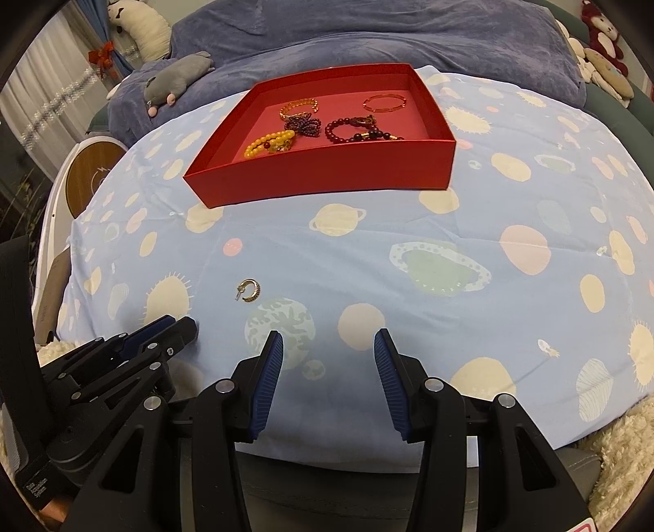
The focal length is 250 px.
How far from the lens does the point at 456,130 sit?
0.751 feet

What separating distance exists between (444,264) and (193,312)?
0.196 metres

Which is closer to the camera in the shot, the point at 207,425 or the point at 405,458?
the point at 207,425

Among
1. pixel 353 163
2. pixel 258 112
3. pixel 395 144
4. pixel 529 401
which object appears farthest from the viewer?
pixel 258 112

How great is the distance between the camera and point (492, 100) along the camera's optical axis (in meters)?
0.261

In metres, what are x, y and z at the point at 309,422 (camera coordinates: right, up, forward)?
(-0.011, -0.087, 0.133)

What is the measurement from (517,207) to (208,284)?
0.274 meters

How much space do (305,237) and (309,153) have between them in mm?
66

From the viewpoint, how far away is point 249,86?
72.8cm

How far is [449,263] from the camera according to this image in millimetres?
162

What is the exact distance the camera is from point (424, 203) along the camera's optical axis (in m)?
0.190

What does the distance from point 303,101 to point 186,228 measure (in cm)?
25.5

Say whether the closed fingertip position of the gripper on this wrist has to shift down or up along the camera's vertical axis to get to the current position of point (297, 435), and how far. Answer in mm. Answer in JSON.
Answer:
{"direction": "down", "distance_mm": 60}

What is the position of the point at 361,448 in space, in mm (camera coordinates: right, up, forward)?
(19, -99, 120)

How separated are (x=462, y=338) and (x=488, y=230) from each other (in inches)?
3.52

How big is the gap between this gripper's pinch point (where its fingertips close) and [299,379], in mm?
38

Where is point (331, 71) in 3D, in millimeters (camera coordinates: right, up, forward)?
(4, 302, 286)

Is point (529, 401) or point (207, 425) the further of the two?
point (529, 401)

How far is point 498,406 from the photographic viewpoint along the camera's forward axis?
2.40 inches

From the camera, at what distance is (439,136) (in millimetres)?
190

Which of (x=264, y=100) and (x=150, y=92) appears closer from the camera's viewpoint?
(x=264, y=100)

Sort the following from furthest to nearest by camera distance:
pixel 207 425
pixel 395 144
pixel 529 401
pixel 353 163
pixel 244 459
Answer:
1. pixel 353 163
2. pixel 395 144
3. pixel 244 459
4. pixel 529 401
5. pixel 207 425

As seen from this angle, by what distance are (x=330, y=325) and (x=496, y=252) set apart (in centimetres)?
13.2

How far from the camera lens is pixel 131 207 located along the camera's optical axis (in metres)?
0.307

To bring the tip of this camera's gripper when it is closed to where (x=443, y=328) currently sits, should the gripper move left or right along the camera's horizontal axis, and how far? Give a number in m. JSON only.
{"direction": "right", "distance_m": 0.070}

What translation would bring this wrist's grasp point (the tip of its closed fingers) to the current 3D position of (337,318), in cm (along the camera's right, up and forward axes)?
(0.5, 0.9, 3.2)

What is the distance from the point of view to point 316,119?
25.8 cm
